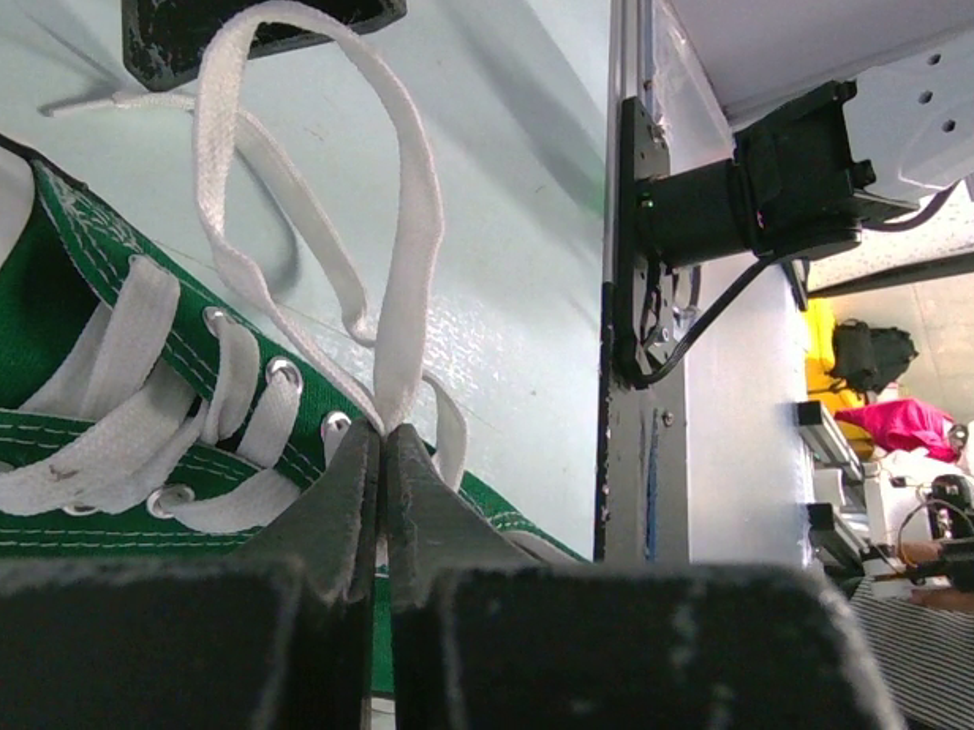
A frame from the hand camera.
the shoe at pixel x=7, y=397 lateral offset: left by 6 centimetres
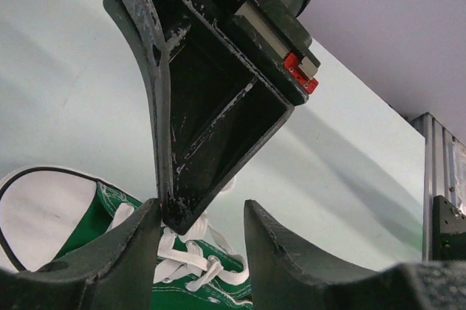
the sneaker at pixel x=54, y=207 lateral offset: left by 9 centimetres
